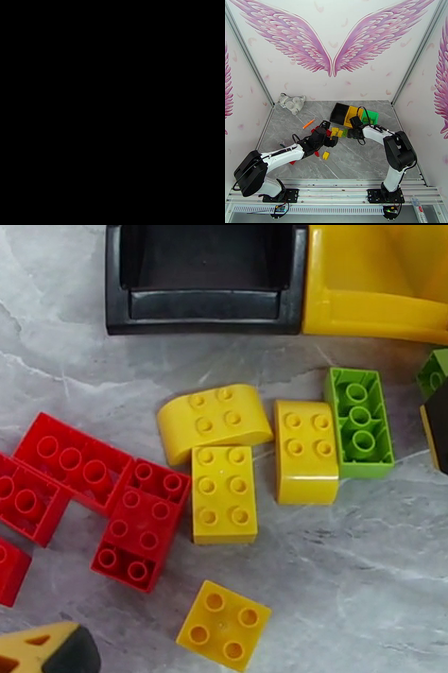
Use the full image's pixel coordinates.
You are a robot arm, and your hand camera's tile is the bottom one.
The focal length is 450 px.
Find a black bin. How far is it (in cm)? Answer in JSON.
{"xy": [201, 308], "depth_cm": 25.5}
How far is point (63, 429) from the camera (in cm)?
21.8
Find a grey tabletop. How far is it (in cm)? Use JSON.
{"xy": [407, 577], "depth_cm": 23.8}
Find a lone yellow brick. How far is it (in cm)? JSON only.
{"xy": [219, 625], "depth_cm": 17.3}
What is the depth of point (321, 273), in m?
0.26
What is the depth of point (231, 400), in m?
0.25
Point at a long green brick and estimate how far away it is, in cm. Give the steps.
Pixel: (359, 420)
Edge pixels: (336, 426), (386, 417)
Span in the image = sqrt((386 - 336)^2 + (426 - 417)^2) = 51 px
Physical span ≈ 3.1 cm
Depth = focal length * physical span / span in the image = 450 * 3.1 / 51 = 27.4 cm
